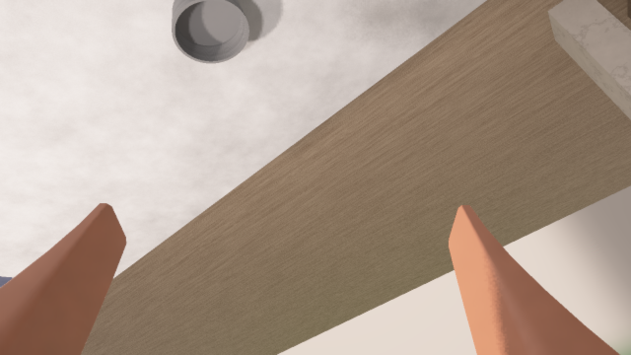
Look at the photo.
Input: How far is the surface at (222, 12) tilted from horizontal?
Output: 0°
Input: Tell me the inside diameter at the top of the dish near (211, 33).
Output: 0.062 meters
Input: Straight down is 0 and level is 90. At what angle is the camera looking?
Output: 58°
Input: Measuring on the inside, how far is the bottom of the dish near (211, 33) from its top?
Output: 0.021 meters
